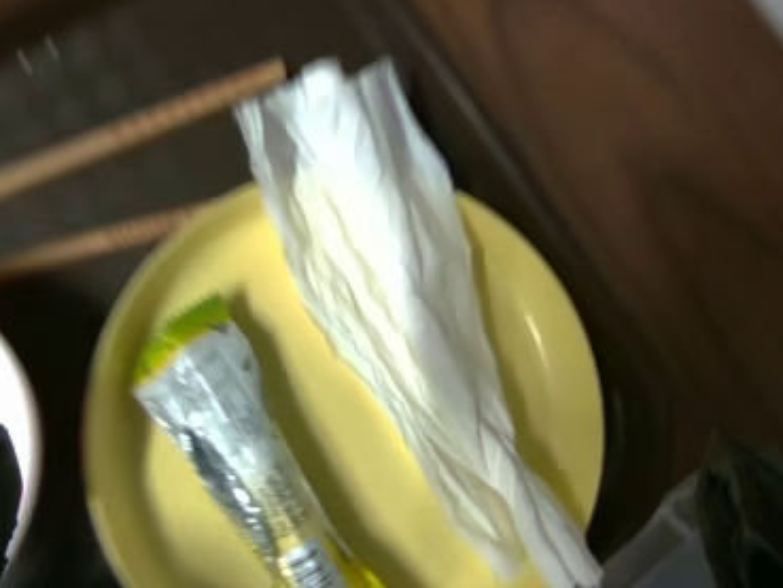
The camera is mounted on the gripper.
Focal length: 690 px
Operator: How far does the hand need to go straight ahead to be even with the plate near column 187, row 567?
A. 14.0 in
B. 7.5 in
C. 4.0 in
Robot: C.
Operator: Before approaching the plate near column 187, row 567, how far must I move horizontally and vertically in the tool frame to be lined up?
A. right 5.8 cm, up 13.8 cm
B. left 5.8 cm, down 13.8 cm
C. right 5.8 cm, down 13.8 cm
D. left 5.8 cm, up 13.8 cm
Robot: B.
